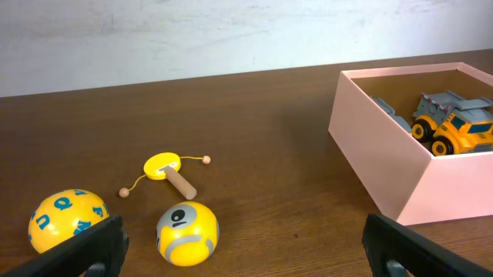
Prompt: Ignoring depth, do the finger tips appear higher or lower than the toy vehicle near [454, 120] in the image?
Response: lower

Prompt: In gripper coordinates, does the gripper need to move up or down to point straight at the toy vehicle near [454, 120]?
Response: down

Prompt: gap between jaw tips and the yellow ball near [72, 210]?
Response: 0.205 m

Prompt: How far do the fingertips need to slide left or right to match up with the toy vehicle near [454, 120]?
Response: 0.271 m to the right

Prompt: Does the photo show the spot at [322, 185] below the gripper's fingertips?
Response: no

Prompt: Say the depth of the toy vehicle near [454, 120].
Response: 0.323 m

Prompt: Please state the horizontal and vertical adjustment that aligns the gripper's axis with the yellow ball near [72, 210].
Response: 0.157 m to the left; 0.084 m down

